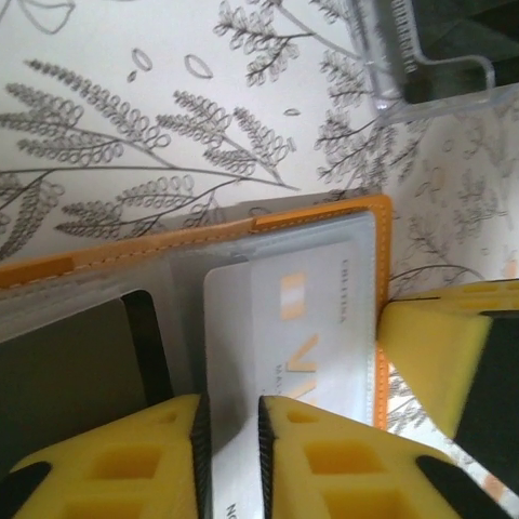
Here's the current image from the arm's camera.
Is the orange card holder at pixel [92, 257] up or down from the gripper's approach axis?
up

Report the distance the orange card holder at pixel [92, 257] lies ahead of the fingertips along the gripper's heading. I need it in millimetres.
5 millimetres

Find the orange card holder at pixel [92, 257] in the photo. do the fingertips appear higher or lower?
lower

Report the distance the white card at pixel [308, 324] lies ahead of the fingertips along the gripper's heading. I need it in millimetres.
22 millimetres

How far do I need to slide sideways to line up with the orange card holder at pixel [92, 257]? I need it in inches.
left 1.1 inches

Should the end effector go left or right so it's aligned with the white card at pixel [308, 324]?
right

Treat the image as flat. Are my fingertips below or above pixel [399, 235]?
below

